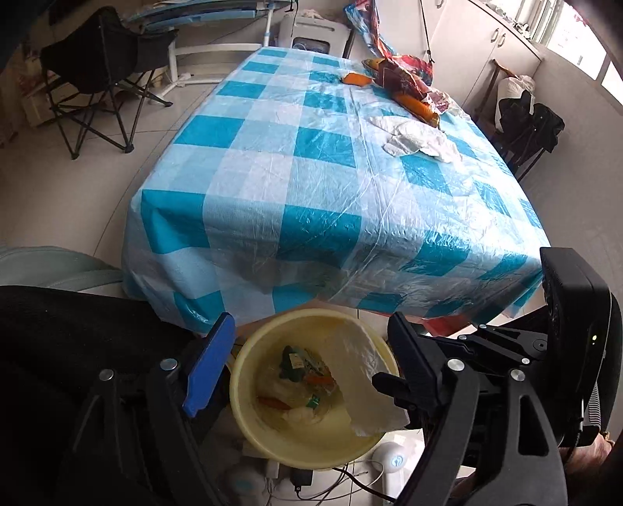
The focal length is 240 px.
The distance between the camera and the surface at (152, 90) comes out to 999 mm.
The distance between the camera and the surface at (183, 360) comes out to 77 mm.
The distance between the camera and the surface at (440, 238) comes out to 175 mm.
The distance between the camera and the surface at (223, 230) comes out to 162 mm.
